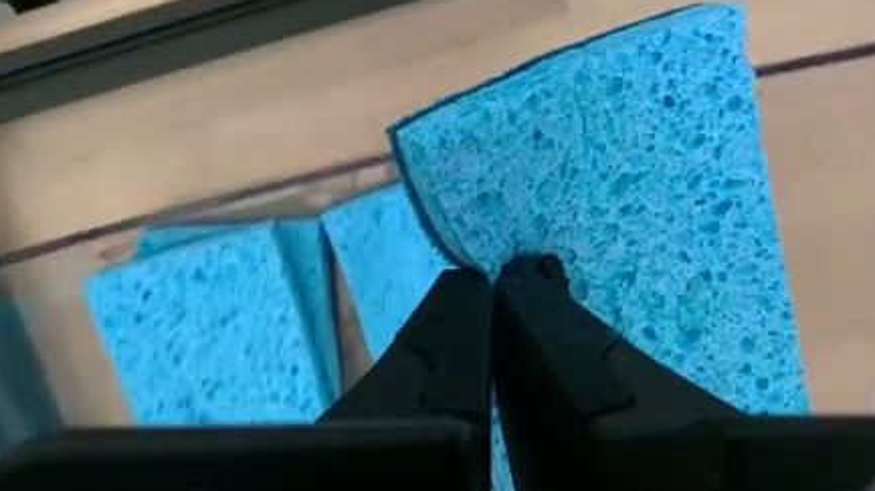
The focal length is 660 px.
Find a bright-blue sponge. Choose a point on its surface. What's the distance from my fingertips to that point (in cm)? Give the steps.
Where the fingertips would meet: at (478, 279), depth ≈ 11.0 cm
Bright-blue sponge: at (195, 308), depth ≈ 20.1 cm
Forward = object depth - fingertip depth = 20.1 - 11.0 = 9.1 cm
Right of the fingertips ≈ -7.9 cm
Down from the fingertips ≈ 2.5 cm
Distance = sqrt(forward^2 + right^2 + down^2) = sqrt(9.1^2 + (-7.9)^2 + 2.5^2) = 12.3 cm
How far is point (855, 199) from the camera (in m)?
0.229
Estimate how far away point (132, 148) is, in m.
0.231
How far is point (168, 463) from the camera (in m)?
0.035
